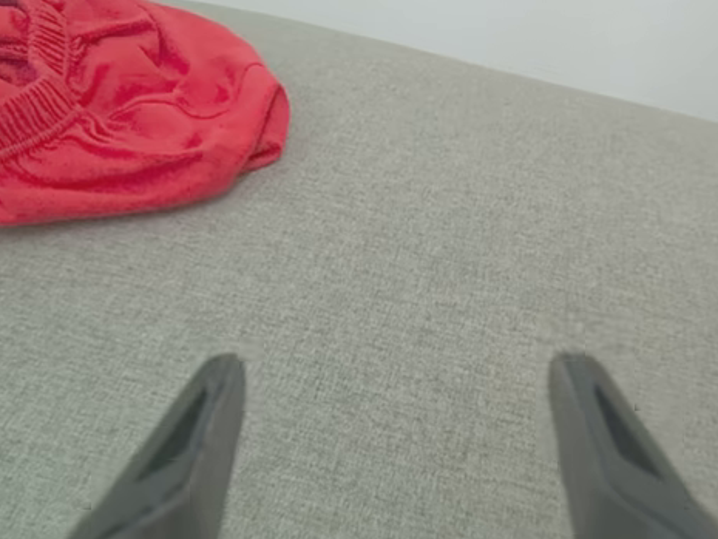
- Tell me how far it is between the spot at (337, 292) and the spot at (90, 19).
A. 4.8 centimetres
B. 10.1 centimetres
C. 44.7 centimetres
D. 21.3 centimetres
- D
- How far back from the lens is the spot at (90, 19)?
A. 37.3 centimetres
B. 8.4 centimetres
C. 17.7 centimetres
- A
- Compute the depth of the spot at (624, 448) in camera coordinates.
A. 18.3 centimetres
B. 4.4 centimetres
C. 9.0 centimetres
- C
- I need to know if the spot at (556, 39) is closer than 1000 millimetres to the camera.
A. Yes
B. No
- A
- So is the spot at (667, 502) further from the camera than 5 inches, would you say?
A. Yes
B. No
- B
